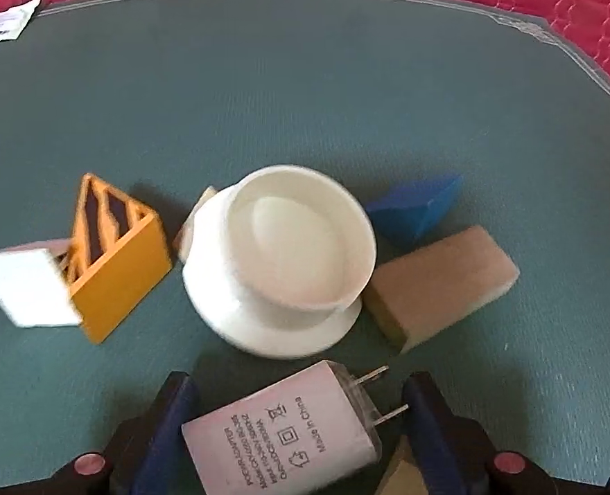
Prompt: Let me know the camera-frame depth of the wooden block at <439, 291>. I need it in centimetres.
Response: Around 14.2 centimetres.

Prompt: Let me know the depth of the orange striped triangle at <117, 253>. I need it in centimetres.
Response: Around 12.1 centimetres.

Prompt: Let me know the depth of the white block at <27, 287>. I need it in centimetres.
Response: Around 11.2 centimetres.

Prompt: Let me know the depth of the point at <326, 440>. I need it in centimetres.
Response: Around 9.5 centimetres.

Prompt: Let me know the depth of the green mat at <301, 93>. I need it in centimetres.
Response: Around 24.4 centimetres.

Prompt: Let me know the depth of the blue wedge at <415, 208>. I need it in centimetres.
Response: Around 15.7 centimetres.

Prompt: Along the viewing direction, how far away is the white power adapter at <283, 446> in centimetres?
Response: I'd estimate 9.4 centimetres.

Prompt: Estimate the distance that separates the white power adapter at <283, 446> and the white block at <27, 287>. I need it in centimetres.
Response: That's roughly 9.1 centimetres.

